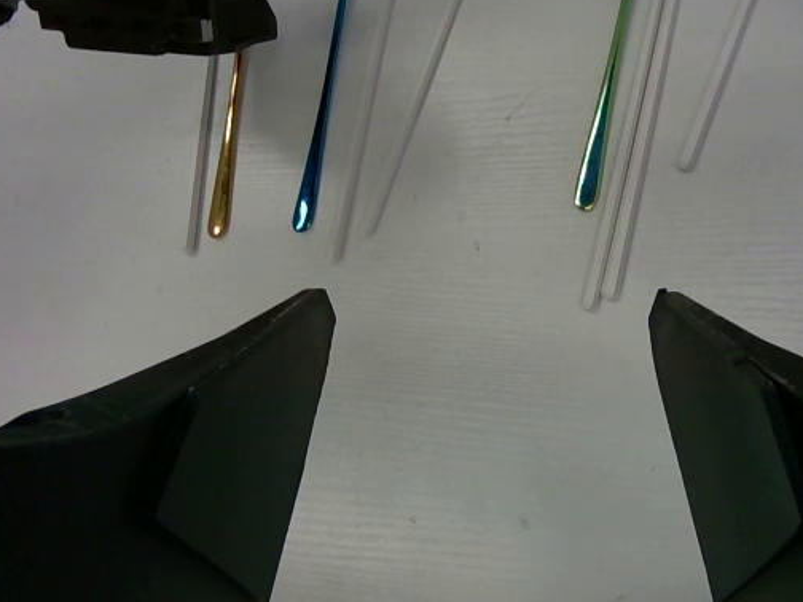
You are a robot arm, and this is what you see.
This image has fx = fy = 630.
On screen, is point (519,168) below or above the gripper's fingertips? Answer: Above
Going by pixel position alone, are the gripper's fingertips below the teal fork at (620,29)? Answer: Yes
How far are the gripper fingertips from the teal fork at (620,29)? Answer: Approx. 21.3 centimetres
